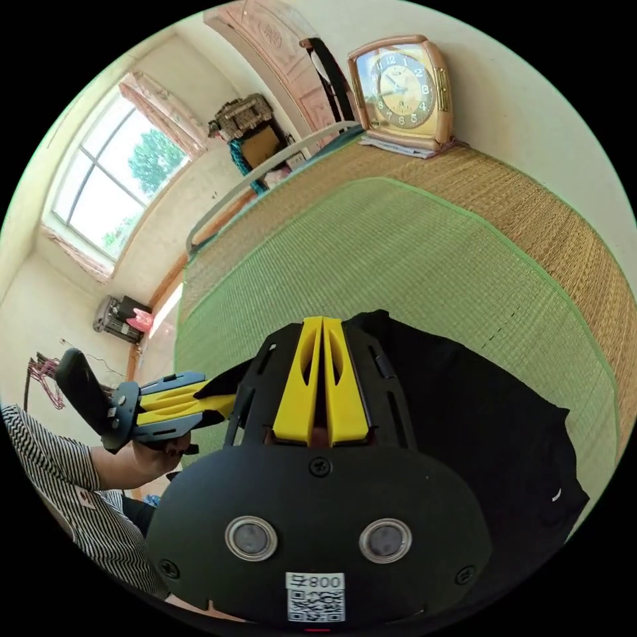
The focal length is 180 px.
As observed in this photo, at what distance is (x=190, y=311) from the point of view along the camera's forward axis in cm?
43.0

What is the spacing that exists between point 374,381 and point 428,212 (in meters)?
0.294

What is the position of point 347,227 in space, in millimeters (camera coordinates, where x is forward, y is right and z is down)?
(294, 46, -163)

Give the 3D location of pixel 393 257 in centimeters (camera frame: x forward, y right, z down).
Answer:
(23.2, 9.9, -8.9)

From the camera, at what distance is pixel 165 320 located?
2064mm

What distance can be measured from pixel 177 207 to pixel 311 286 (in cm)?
276.4

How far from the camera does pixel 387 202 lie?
0.279 meters

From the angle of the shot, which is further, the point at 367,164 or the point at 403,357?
the point at 367,164

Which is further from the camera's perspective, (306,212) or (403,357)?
(306,212)

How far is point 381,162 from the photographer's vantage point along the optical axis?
34.4cm

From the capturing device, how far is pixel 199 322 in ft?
1.267

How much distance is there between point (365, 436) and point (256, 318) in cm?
27.9

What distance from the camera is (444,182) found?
0.789 ft

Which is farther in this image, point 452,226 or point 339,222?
point 339,222

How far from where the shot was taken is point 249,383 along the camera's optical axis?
0.243 feet

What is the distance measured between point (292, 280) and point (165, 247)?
2.981 meters

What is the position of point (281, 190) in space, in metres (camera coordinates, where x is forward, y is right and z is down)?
(0.486, -0.121, -0.409)

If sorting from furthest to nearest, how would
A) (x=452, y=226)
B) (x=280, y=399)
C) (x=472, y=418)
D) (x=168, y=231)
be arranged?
(x=168, y=231) > (x=452, y=226) > (x=472, y=418) > (x=280, y=399)

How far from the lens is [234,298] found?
0.355m

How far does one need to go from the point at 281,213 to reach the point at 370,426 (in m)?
0.486

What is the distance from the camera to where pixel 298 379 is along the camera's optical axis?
0.076 metres

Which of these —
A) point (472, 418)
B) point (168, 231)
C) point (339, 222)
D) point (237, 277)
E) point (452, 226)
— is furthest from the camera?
point (168, 231)
